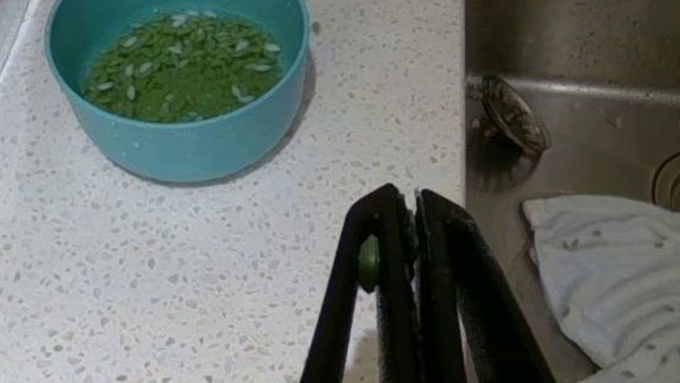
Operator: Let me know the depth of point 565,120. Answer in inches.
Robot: 23.3
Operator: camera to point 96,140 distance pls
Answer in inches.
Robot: 12.5
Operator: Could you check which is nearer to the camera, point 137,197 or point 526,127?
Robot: point 137,197
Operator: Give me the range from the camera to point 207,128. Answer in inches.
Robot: 11.6
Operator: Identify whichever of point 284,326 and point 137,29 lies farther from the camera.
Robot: point 137,29
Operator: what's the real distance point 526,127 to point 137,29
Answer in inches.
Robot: 12.4
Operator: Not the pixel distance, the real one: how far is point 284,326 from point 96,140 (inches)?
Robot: 4.2
